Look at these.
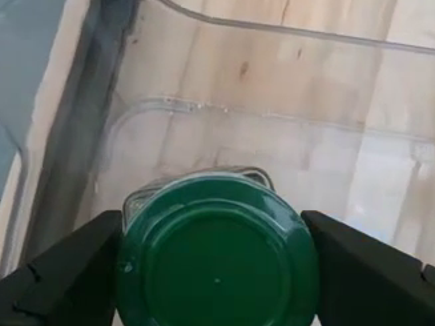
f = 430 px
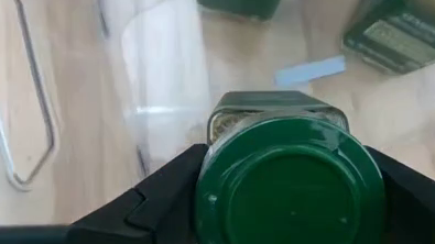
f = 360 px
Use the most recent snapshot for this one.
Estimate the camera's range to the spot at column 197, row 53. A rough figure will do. About 218 mm.
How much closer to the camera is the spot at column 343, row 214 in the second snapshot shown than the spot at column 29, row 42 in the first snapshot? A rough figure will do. 138 mm.
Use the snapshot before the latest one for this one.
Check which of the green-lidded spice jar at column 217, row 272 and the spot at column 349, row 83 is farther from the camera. The spot at column 349, row 83.
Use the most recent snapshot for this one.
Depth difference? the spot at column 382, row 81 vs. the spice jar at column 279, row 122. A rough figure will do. About 139 mm.
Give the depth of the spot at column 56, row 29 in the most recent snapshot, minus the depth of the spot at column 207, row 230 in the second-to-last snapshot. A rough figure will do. 127 mm.
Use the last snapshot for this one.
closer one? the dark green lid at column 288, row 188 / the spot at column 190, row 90 The dark green lid at column 288, row 188.
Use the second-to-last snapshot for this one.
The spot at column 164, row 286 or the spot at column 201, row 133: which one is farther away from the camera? The spot at column 201, row 133.
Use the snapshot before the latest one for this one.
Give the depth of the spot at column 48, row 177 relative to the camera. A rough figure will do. About 204 mm.
